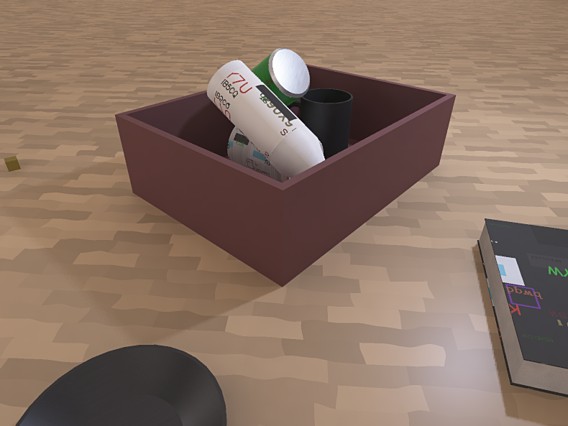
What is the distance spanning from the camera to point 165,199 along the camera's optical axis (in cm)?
53.2

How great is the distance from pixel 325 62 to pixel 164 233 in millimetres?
1001

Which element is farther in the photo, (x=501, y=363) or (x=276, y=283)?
(x=276, y=283)

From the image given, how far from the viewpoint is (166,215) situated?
54.3cm

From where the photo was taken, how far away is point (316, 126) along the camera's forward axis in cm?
61.7

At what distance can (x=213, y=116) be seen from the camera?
25.30 inches

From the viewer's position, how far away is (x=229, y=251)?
1.552 ft

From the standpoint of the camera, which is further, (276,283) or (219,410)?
(276,283)

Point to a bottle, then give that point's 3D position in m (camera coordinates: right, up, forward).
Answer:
[264, 119], at (-0.024, 0.112, 0.477)

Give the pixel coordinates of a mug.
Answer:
[327, 117]

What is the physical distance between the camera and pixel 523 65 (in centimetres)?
130.4

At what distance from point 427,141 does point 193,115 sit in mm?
358

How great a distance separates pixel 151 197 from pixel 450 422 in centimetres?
44.2

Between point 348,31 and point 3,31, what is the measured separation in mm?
1558

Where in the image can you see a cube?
(12, 164)

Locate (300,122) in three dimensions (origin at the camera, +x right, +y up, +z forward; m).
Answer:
(0.021, 0.111, 0.489)

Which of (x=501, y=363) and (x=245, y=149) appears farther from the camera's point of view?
(x=245, y=149)

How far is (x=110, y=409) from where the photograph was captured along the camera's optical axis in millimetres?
308

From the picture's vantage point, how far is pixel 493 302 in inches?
16.13

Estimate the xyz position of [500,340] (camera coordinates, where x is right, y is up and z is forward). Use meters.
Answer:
(0.201, -0.118, 0.370)
